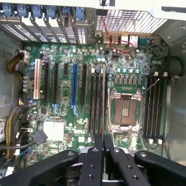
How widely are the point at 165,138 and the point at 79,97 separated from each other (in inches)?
8.46

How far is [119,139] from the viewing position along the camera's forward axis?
34.3 centimetres

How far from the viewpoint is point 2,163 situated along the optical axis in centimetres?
27.8

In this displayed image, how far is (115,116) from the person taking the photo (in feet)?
1.118

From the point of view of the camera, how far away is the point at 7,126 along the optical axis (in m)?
0.250

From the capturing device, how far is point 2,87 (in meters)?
0.268

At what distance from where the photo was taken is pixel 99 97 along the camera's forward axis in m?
0.337

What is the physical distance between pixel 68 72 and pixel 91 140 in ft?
0.526

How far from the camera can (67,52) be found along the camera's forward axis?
332mm

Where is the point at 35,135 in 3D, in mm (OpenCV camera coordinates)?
(-106, 77, 274)

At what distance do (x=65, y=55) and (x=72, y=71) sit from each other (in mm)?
37

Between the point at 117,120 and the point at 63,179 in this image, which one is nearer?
the point at 63,179

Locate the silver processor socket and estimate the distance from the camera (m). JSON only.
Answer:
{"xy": [125, 110], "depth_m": 0.341}

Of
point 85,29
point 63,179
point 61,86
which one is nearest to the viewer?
point 63,179

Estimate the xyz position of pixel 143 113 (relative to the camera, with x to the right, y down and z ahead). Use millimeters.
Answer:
(114, 47, 345)

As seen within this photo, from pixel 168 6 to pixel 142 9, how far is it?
3.9cm

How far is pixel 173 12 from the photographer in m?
0.204

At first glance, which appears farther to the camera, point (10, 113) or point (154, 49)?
point (154, 49)
